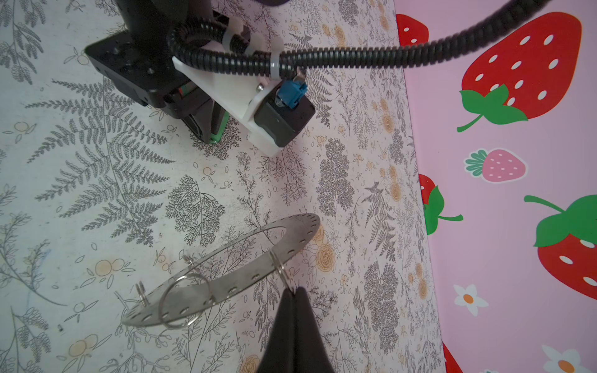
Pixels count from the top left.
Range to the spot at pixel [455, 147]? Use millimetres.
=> 500mm.
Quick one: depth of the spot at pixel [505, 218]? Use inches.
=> 17.0in.
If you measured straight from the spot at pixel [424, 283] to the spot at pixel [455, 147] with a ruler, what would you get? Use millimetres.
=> 308mm.
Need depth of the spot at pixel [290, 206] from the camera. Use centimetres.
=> 30.2cm.
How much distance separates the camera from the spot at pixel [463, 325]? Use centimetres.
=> 48.8cm.
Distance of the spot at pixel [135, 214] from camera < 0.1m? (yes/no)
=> No.
